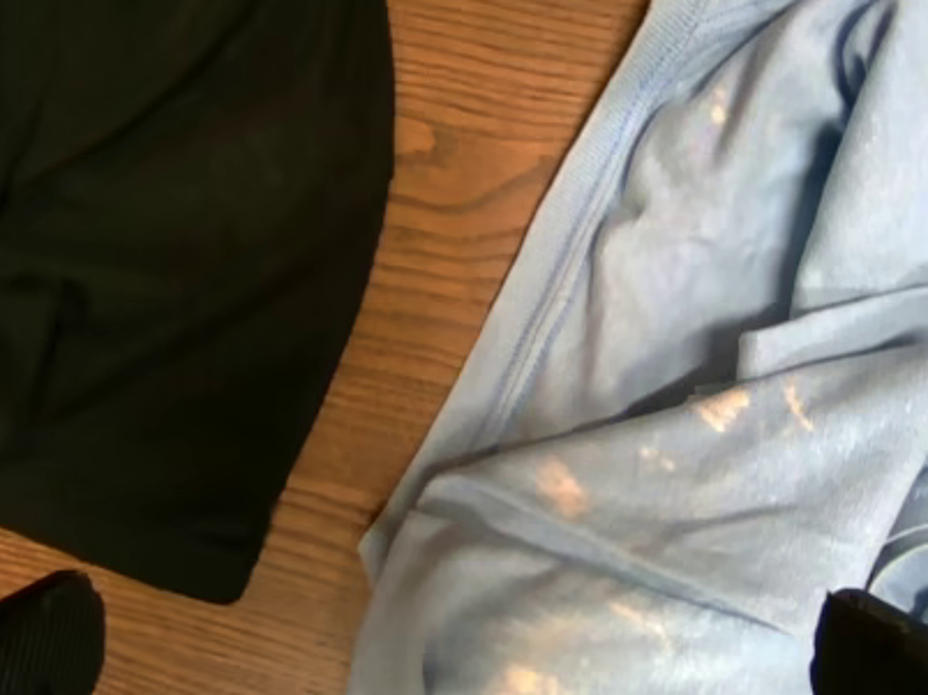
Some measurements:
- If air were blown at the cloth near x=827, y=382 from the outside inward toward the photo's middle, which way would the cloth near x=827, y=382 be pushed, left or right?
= left
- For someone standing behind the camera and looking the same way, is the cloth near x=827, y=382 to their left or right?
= right
